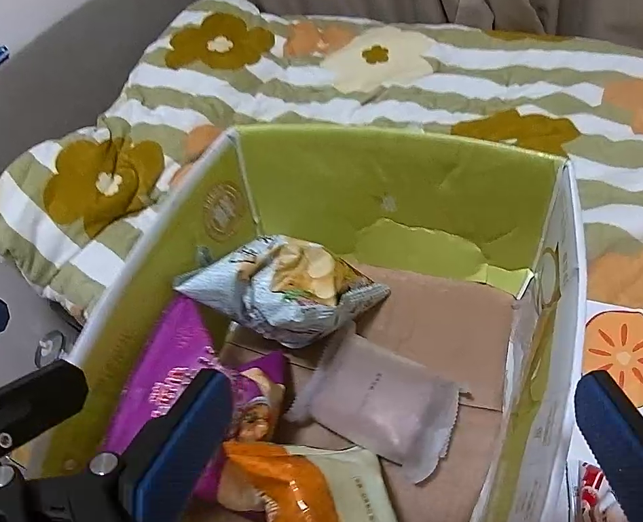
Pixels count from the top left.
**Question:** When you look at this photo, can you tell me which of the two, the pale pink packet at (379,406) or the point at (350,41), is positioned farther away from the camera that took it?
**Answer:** That would be the point at (350,41).

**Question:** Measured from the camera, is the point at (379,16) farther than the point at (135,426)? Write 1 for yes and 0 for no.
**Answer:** 1

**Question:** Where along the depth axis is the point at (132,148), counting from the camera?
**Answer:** The camera is 0.846 m from the point at (132,148).

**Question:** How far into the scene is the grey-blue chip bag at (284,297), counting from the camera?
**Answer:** Its depth is about 0.263 m.

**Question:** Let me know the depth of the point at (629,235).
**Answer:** 0.485 m from the camera.

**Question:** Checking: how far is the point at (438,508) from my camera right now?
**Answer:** 0.223 m from the camera.

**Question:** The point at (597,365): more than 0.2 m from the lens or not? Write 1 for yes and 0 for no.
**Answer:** 1

